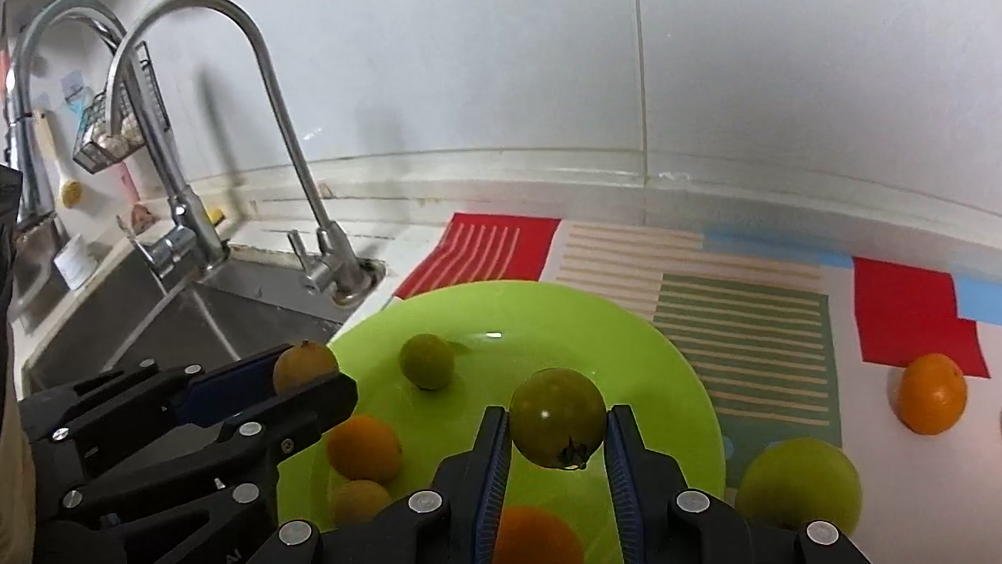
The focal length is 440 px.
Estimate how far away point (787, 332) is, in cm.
22.3
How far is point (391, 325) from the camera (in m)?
0.242
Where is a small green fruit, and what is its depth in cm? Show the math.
Position in the image: (426, 360)
Edge pixels: (426, 333), (426, 390)
Span in the image = 390 − 333 = 57 px
Actual span ≈ 2.9 cm
Distance = focal length × actual span ÷ span in the image = 440 × 2.9 ÷ 57 = 22.4 cm
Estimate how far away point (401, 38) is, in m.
0.273
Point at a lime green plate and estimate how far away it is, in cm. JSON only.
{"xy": [644, 359], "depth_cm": 20.3}
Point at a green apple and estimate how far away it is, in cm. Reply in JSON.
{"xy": [801, 484], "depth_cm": 12.0}
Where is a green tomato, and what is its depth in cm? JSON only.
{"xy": [558, 425], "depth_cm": 10.7}
